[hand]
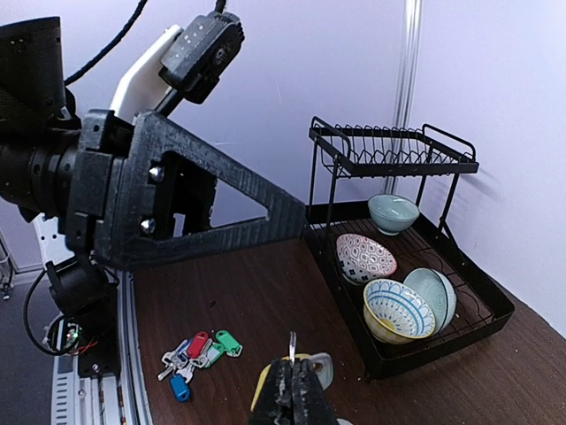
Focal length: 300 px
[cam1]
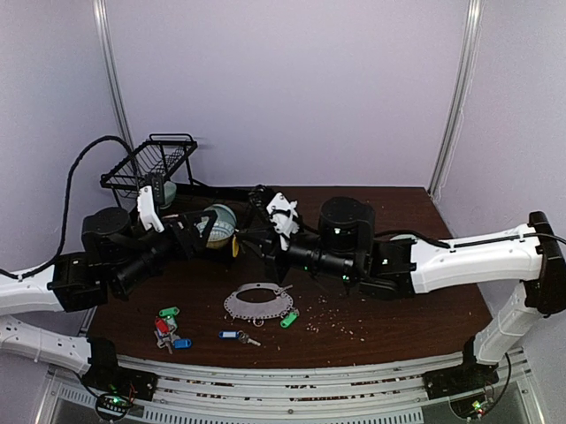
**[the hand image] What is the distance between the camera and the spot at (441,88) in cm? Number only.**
62.2

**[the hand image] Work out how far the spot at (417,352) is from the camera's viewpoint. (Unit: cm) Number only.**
33.1

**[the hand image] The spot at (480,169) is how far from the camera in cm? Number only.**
56.9

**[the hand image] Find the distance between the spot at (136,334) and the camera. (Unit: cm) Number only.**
41.6

